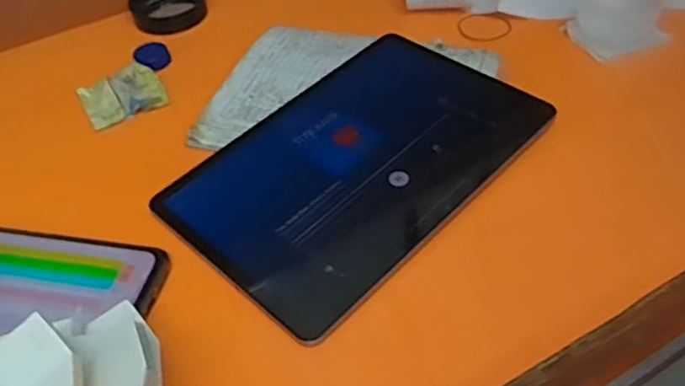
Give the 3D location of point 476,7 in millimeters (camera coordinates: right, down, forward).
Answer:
(122, -169, 578)

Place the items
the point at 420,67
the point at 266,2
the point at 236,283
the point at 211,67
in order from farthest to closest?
1. the point at 266,2
2. the point at 211,67
3. the point at 420,67
4. the point at 236,283

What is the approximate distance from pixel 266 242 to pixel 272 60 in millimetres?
202

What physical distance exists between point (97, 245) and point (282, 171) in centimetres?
13.0

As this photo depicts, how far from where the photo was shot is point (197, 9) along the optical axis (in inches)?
24.71

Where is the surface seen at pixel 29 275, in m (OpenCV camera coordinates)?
(-0.195, 0.051, 0.396)

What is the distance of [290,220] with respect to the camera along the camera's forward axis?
1.342ft

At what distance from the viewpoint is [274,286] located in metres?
0.378

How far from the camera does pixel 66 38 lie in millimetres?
603

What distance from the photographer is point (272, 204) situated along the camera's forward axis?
1.379ft

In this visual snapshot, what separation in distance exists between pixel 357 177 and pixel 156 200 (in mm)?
137

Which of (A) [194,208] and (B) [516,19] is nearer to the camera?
(A) [194,208]

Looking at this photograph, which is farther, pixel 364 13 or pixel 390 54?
pixel 364 13

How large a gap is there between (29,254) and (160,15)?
302mm

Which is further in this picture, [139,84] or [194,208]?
[139,84]

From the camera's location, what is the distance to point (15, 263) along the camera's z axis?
0.404 meters

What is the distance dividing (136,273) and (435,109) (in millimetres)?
238

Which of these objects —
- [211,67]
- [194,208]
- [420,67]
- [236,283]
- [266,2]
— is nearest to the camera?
[236,283]

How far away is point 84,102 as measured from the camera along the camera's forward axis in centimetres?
53.4

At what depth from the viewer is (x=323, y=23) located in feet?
1.991

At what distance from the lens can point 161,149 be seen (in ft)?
1.568

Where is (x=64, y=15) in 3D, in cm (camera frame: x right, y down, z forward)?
(-27.9, -17.7, 63.7)

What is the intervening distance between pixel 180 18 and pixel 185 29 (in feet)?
0.061
